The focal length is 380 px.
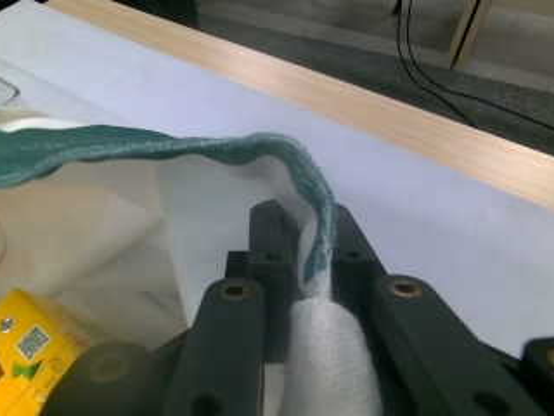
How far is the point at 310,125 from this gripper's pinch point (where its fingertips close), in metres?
0.244

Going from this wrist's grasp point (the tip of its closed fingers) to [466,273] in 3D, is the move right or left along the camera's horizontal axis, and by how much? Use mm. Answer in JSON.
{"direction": "right", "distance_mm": 122}

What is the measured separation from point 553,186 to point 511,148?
47 mm

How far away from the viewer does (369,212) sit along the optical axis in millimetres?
286

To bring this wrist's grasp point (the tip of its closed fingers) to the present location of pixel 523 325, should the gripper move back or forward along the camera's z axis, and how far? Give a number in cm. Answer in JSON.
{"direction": "forward", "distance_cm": 12.2}

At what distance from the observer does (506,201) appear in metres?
0.287

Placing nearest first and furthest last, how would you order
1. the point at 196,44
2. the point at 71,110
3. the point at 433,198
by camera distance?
the point at 433,198 < the point at 71,110 < the point at 196,44

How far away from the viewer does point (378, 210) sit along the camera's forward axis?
28.7cm

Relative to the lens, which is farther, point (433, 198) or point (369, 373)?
point (433, 198)

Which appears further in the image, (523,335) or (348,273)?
(523,335)

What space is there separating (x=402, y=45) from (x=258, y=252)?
5.414 feet

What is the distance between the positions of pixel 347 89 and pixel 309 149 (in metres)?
0.113

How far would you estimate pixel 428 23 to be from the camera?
1582mm

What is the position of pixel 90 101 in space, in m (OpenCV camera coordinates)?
(-0.190, -0.109, 0.376)

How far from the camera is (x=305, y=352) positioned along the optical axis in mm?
72

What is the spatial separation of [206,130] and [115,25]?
0.271 meters

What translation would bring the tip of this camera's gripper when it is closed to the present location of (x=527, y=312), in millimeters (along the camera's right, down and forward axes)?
(151, 59, 127)

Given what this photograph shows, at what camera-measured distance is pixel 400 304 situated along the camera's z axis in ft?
0.228

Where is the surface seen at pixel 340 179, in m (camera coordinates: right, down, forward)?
(0.050, -0.023, 0.305)

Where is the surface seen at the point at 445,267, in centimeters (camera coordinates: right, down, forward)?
(11.4, 4.0, 25.8)

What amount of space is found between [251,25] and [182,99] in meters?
1.485

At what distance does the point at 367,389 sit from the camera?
6.8 cm

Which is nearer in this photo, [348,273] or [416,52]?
[348,273]

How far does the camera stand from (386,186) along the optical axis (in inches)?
11.77

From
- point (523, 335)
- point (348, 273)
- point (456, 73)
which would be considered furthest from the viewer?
point (456, 73)

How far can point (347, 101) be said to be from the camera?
0.385 meters

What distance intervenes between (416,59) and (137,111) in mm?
1376
